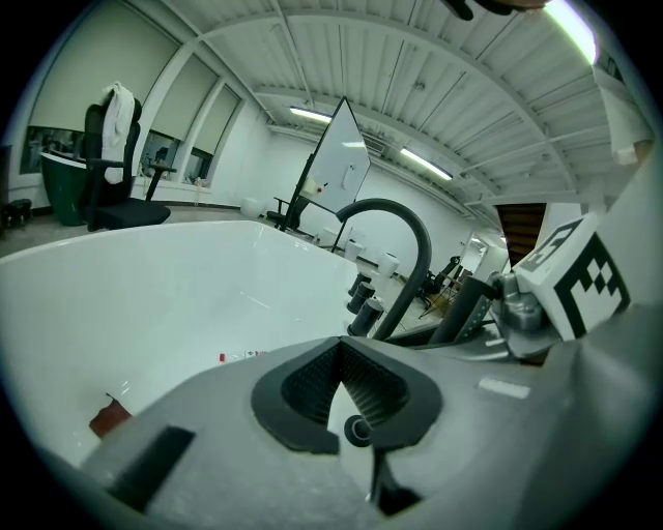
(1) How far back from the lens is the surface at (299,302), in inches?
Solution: approximately 35.9 inches
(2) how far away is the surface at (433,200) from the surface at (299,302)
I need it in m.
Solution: approximately 4.510 metres
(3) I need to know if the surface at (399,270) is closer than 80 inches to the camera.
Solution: no
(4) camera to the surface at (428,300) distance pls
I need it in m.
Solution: approximately 2.862 metres
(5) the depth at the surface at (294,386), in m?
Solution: approximately 0.077 metres
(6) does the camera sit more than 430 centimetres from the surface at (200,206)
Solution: no
